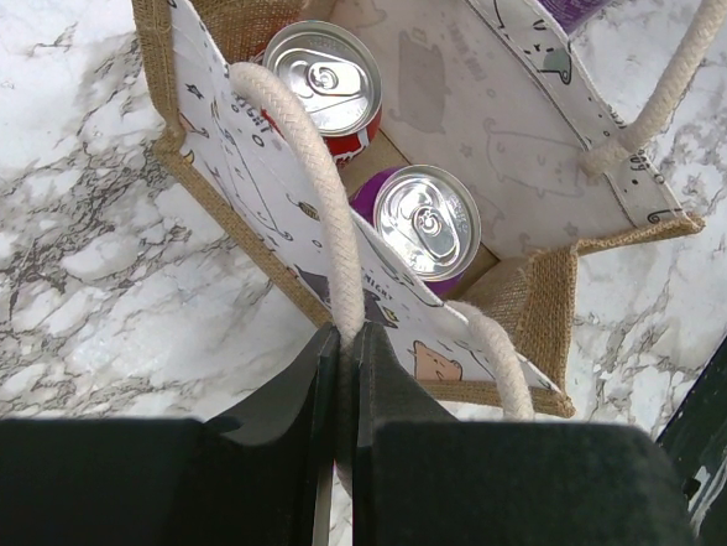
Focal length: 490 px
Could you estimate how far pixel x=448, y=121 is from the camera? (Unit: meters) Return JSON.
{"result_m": 0.298}

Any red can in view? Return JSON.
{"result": true}

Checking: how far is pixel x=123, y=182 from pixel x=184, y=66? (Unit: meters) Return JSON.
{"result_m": 0.121}

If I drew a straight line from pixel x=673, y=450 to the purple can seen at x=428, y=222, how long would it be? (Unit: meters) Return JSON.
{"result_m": 0.339}

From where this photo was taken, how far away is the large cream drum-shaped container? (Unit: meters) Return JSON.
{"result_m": null}

